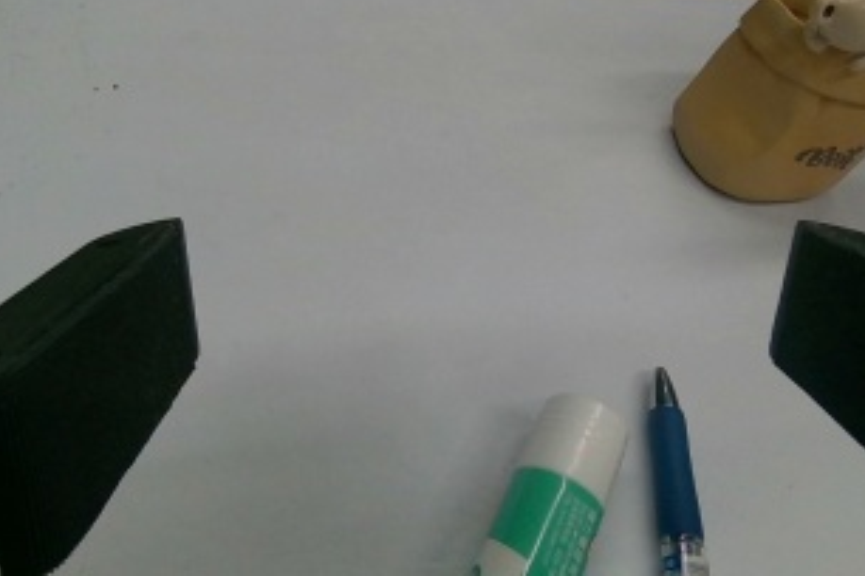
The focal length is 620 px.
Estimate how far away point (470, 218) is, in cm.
24.3
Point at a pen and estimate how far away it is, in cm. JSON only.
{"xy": [679, 515], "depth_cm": 17.3}
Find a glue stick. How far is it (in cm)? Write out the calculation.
Pixel: (566, 470)
Endpoints: (513, 479), (599, 514)
Apparent span = sqrt((599 - 513)^2 + (514 - 479)^2) = 93 px
True span ≈ 2.3 cm
Depth = focal length * true span / apparent span = 620 * 2.3 / 93 = 15.3 cm
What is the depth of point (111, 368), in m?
0.069
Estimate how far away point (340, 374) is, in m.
0.191
